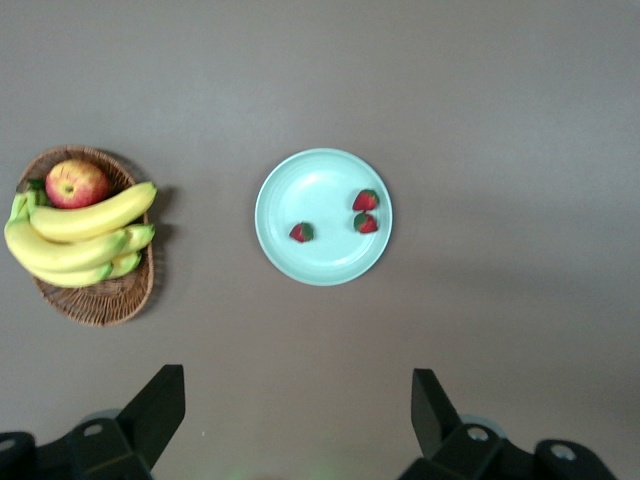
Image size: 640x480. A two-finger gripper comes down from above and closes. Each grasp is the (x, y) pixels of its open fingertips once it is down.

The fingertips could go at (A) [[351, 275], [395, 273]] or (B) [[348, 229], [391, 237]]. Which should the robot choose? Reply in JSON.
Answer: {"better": "B", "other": "finger_hits_object"}

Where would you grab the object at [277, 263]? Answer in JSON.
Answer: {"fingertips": [[348, 216], [394, 214]]}

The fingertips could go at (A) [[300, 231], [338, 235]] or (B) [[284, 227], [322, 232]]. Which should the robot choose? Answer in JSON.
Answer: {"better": "B", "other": "finger_hits_object"}

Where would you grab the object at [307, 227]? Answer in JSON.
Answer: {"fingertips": [[300, 214], [304, 246]]}

